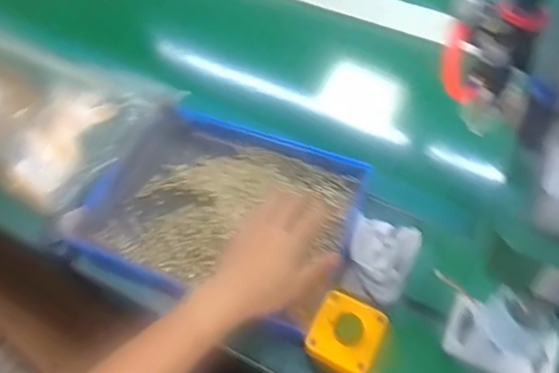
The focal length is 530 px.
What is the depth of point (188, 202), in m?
0.671
